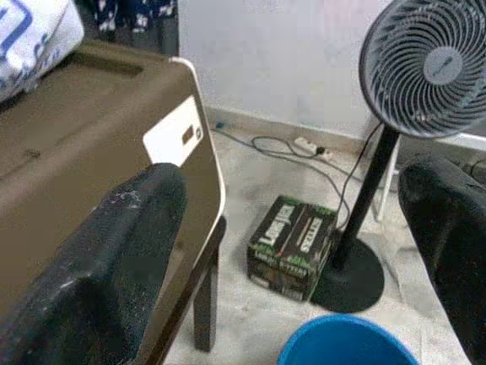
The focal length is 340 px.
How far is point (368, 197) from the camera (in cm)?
86.1
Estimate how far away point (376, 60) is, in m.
0.579
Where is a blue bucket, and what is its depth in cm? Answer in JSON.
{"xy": [375, 343], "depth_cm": 64.9}
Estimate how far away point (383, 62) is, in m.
0.582
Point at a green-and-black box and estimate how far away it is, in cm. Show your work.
Position in the image: (289, 246)
Edge pixels: (272, 289), (307, 203)
Span in pixels = sqrt((307 - 272)**2 + (289 - 203)**2) = 93 px
Actual span ~ 25.5 cm
Distance = focal length * actual span / span in pixels = 340 * 25.5 / 93 = 93.2 cm
